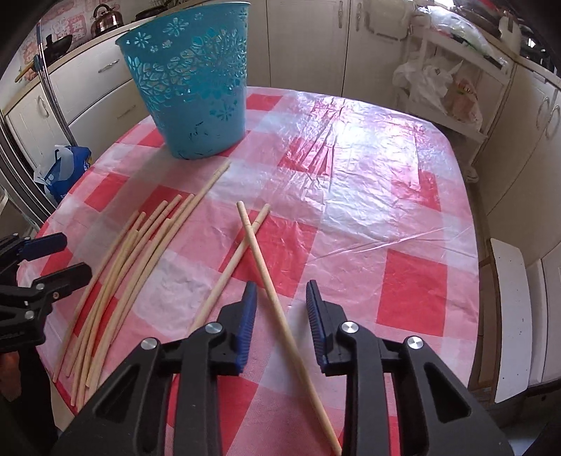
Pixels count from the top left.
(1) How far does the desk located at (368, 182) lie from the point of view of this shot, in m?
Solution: 0.18m
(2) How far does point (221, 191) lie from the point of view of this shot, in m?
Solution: 0.18m
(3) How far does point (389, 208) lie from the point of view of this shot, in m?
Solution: 0.17m
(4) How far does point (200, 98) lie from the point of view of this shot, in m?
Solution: 0.15m
